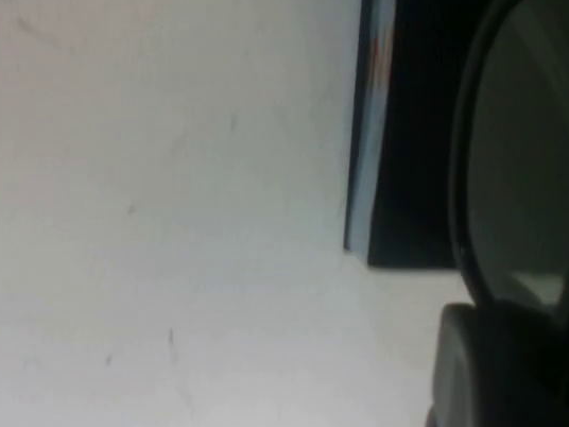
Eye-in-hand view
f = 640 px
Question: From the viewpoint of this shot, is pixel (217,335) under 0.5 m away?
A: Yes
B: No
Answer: A

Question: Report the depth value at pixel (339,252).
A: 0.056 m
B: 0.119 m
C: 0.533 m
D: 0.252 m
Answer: D

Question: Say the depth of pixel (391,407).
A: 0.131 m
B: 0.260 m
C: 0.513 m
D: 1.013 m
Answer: B

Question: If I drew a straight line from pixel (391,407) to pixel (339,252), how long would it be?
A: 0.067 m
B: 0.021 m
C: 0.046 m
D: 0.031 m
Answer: A

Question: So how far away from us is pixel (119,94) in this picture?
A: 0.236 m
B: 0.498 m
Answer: A

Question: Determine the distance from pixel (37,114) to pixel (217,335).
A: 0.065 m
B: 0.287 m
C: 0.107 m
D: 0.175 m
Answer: C

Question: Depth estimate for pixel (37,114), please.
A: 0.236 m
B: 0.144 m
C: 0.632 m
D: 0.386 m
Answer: A

